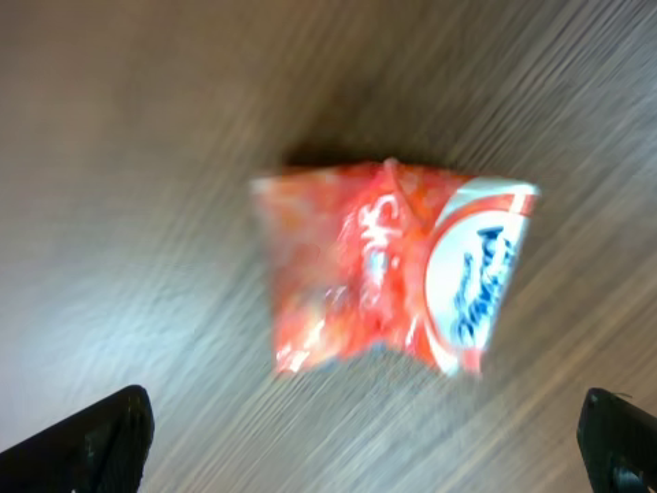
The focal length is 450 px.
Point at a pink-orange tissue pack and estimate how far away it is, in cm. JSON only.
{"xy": [394, 234], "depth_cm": 11.6}
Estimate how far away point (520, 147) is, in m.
0.134
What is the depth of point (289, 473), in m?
0.183
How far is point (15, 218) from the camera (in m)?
0.141
